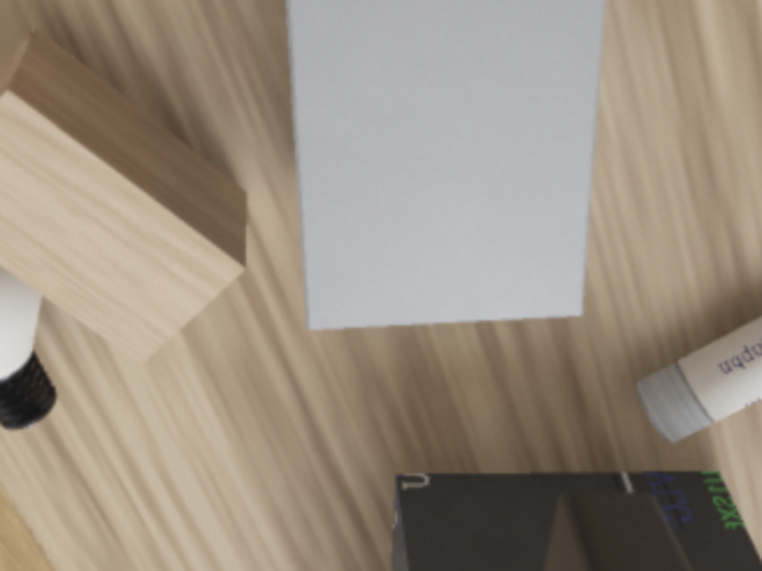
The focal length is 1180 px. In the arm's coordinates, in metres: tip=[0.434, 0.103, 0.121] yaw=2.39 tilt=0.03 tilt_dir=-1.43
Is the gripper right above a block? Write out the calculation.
Block: pixel (444, 47)
Where the gripper would land: (243, 5)
Offset right in the image ~ 0.037 m
Offset up in the image ~ 0.016 m (measured parallel to the ground, though from here the point appears below the landing spot)
Image right, in the arm's axes = (cos(yaw), sin(yaw)) = (cos(2.39), sin(2.39)) = (-0.731, 0.683)
Image up, in the arm's axes = (-sin(yaw), cos(yaw)) = (-0.683, -0.731)
Move = offset right * image right + offset up * image up = 0.037 * (-0.731, 0.683) + 0.016 * (-0.683, -0.731) = (-0.038, 0.014) m
New position = tip + move = (0.434, 0.103) + (-0.038, 0.014) = (0.396, 0.117) m
Length of the move = sqrt((-0.038)**2 + 0.014**2) = 0.040 m
Lined up (within 0.02 m)? 0.040 >= 0.02, so no
